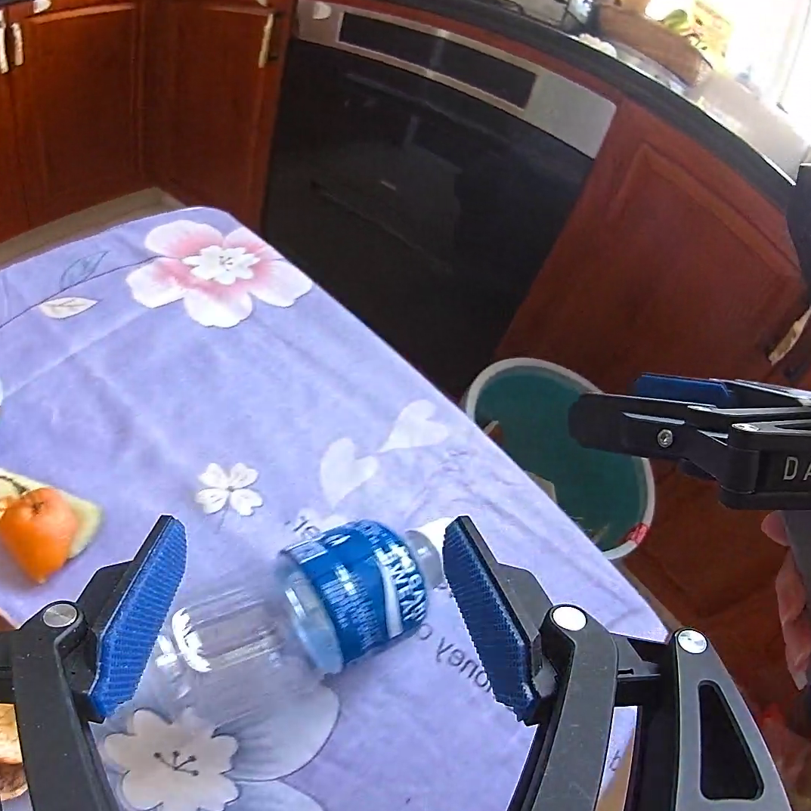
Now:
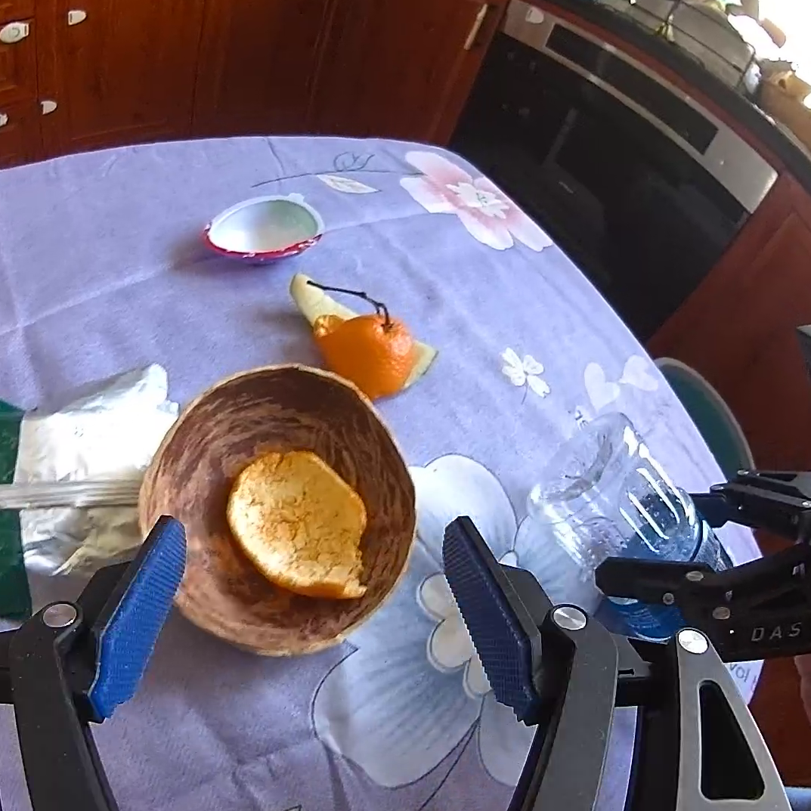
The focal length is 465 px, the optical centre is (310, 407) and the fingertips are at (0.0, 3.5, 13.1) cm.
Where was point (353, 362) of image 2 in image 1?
[18, 547]
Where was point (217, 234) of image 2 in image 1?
out of view
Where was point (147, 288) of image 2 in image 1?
out of view
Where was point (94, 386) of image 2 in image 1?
out of view
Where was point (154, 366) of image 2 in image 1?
out of view
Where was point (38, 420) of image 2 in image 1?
out of view
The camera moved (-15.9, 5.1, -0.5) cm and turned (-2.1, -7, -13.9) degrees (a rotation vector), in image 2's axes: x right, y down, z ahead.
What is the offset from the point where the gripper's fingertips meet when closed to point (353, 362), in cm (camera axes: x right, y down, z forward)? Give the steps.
Match in image 1: (18, 547)
Lens distortion: too large to triangulate
Depth by eye ~ 22.0 cm
Right of the camera = (x - centre x) * depth / focal length = (353 - 310) * 22.0 / 465 = 2.0 cm
Down from the camera = (y - centre y) * depth / focal length = (362 - 407) * 22.0 / 465 = -2.1 cm
Offset = (right, down, depth) - fingertips = (2.0, -2.1, 22.0) - (0.0, 3.5, 13.1) = (2.0, -5.6, 8.9) cm
Between the fingers? no
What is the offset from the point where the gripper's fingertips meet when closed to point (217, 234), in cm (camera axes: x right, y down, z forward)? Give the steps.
Match in image 1: out of view, so can't triangulate
Depth by eye ~ 25.5 cm
Right of the camera ~ -5.4 cm
Down from the camera ~ -10.1 cm
Offset = (right, down, depth) - fingertips = (-5.4, -10.1, 25.5) - (0.0, 3.5, 13.1) = (-5.4, -13.6, 12.4) cm
Between the fingers? no
